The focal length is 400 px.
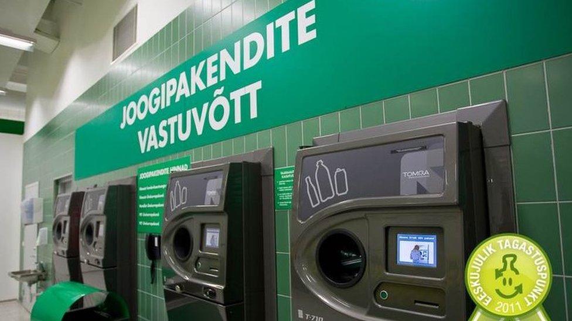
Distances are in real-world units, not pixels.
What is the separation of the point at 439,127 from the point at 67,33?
19.9 ft

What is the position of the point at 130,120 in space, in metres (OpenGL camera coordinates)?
(-1.39, 0.36, -3.56)

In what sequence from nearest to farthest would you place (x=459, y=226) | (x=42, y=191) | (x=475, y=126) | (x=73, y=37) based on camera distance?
(x=459, y=226) → (x=475, y=126) → (x=73, y=37) → (x=42, y=191)

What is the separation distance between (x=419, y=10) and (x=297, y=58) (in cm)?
64

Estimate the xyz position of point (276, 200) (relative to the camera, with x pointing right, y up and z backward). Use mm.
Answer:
(-45, -199, -1964)

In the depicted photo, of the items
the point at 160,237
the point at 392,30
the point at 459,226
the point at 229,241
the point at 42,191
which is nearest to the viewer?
the point at 459,226

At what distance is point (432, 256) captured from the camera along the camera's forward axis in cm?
106

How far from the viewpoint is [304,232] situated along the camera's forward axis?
1352 mm

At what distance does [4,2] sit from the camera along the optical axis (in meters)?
4.52

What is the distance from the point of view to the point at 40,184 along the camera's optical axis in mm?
6730

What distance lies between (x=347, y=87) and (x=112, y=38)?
3.41 meters

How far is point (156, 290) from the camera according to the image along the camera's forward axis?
300 cm

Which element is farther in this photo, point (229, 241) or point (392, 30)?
point (229, 241)

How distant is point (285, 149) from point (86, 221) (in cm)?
239

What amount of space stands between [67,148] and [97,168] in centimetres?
148

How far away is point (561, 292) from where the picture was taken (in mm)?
1097

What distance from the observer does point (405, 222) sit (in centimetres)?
111

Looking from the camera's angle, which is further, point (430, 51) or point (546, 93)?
point (430, 51)

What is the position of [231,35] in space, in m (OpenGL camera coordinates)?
(-0.32, 0.74, -2.38)

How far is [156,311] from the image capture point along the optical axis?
2.98m

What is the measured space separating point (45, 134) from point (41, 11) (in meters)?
2.33

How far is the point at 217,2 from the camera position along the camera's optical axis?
2.55 meters

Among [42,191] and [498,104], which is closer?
[498,104]
